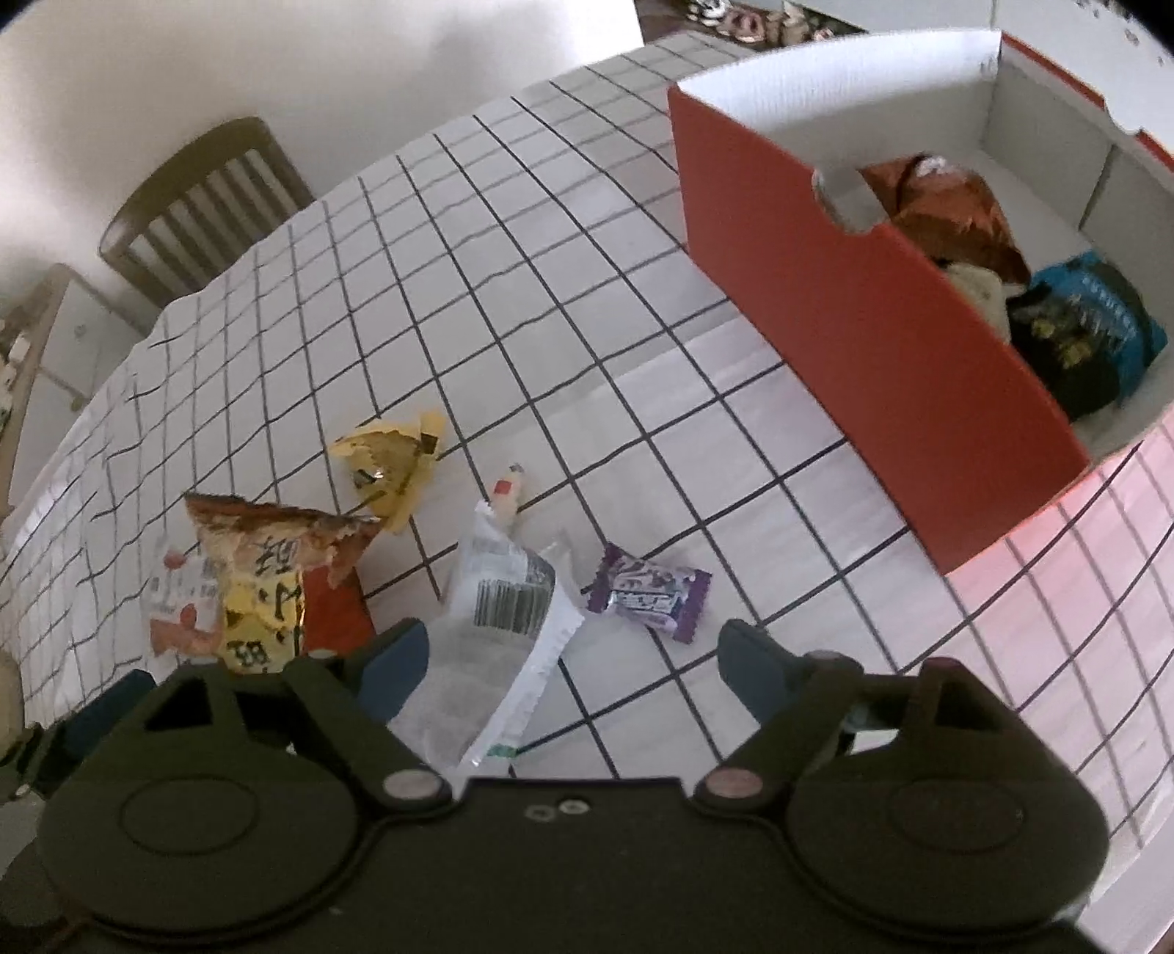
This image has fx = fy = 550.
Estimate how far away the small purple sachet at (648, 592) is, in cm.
21.7
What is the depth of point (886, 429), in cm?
18.0
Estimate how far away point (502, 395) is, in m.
0.265
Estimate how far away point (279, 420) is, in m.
0.303
